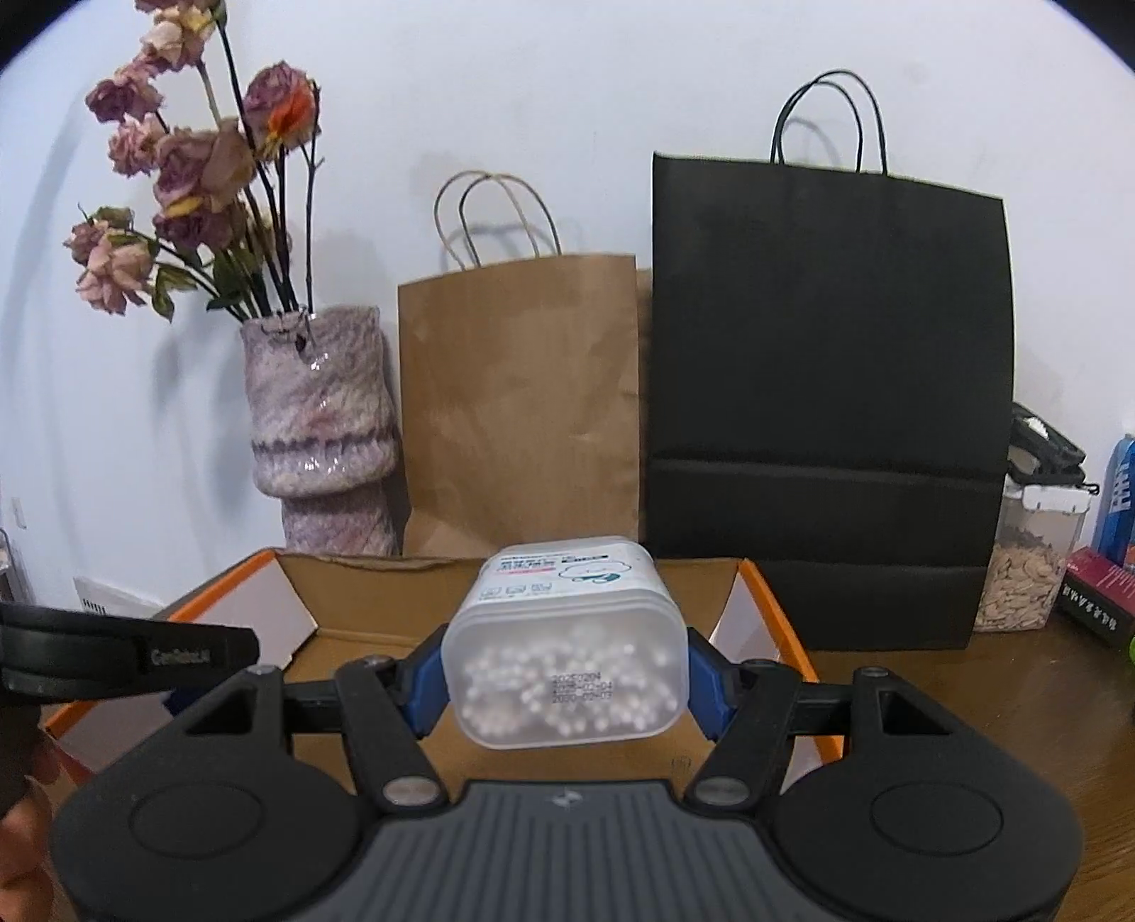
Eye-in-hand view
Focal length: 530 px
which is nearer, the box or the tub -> the tub
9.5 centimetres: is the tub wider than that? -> no
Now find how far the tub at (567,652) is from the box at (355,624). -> Straight line: 29.6 centimetres.
